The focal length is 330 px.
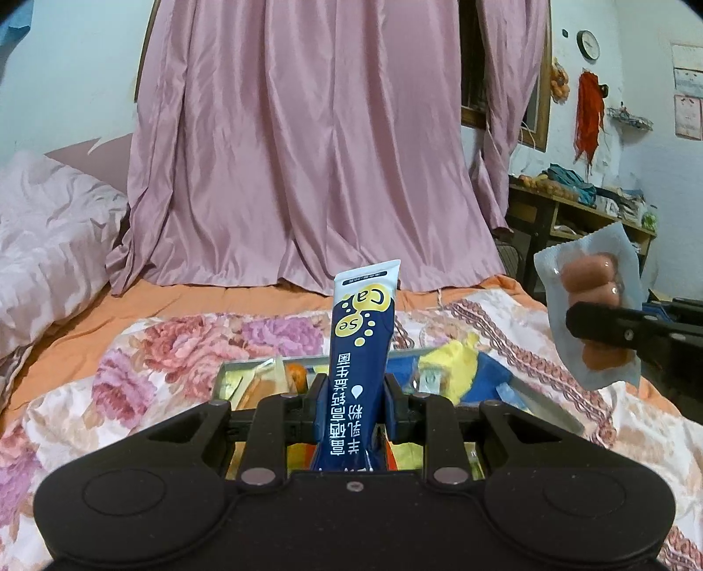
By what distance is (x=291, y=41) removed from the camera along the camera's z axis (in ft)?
2.201

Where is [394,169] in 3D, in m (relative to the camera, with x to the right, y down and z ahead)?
(0.110, -0.377, 0.866)

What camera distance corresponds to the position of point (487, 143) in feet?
3.713

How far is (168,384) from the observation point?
1.264 ft

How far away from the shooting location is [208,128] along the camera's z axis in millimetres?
731

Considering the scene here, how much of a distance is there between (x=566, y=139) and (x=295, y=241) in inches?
61.56

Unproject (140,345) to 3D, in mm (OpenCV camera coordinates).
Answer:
(-303, 60, 389)

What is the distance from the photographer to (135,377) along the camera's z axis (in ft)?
1.178

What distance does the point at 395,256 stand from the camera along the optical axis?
902 millimetres

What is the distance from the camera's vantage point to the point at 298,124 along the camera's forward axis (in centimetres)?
73.8

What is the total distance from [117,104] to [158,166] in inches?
18.45

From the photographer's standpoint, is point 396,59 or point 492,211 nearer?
point 396,59

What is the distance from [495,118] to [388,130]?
0.571 m

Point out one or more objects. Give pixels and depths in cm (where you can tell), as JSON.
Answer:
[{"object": "blue packet", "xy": [487, 382], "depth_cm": 40.6}, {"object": "yellow wrapper", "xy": [452, 360], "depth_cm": 45.7}, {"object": "pink curtain", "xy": [308, 153], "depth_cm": 75.9}, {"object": "dark blue stick sachet", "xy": [362, 347]}, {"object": "sausage packet", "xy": [589, 272]}, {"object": "cluttered wooden shelf", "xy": [571, 206]}]

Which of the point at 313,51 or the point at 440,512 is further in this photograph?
the point at 313,51

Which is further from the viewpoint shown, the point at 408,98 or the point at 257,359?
the point at 408,98

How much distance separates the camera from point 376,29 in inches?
27.69

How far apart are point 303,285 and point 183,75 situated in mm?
699
